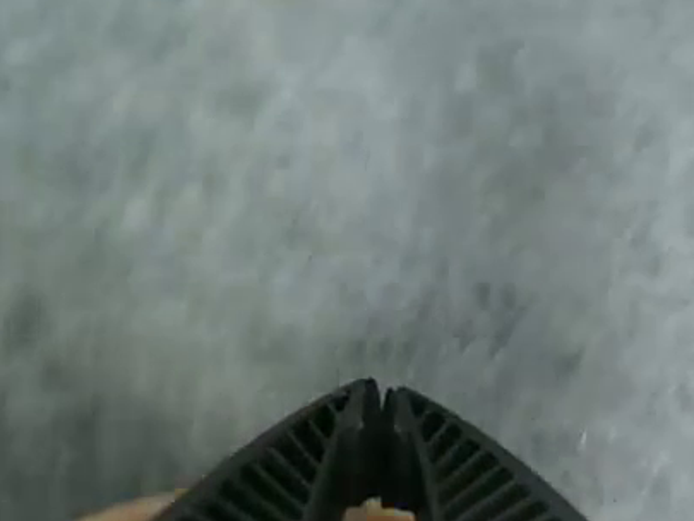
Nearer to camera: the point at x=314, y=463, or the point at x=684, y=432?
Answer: the point at x=314, y=463
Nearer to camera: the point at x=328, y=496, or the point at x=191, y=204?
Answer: the point at x=328, y=496
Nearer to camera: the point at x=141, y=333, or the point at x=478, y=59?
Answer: the point at x=141, y=333
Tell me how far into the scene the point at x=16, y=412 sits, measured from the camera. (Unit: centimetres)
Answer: roughly 15 cm
